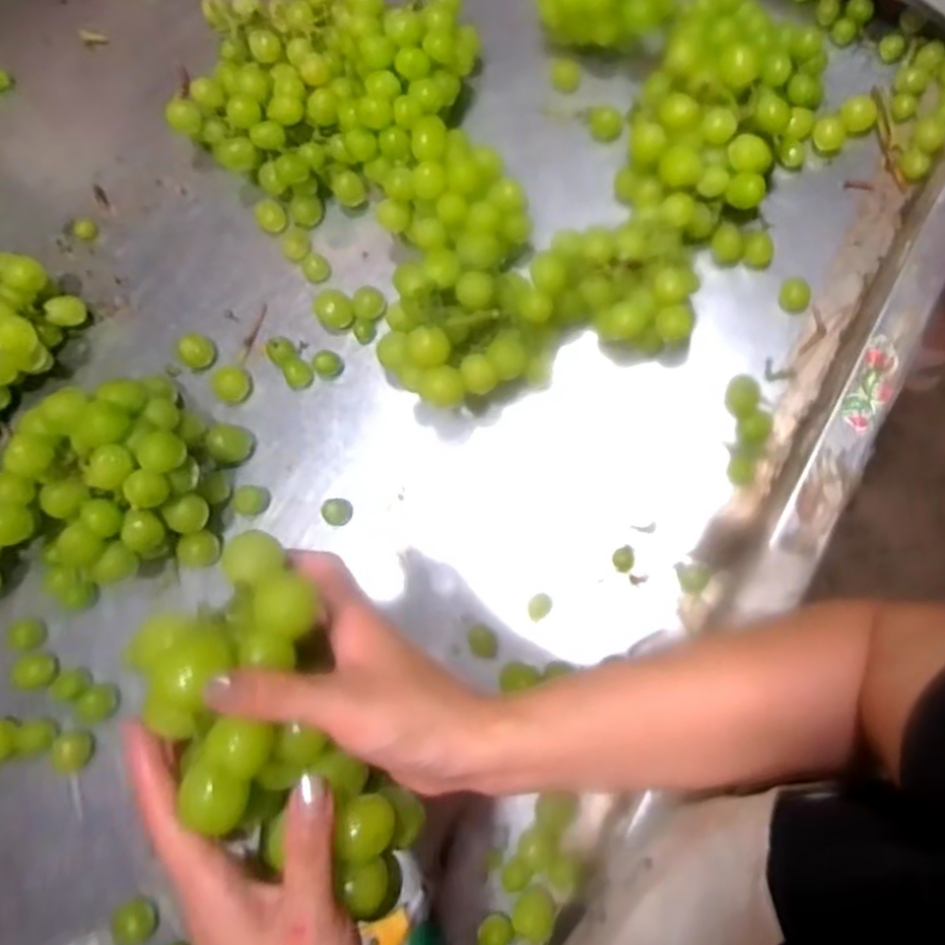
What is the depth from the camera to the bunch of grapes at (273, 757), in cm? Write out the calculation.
Edge pixels: (221, 556), (395, 904)
Real size across the line of sight ~ 16.7 cm
Size in pixels = sqrt((395 - 221)**2 + (904 - 556)**2) = 389 px
Focal length ~ 760 px
Distance = focal length * real size / size in pixels = 760 * 16.7 / 389 = 32.6 cm
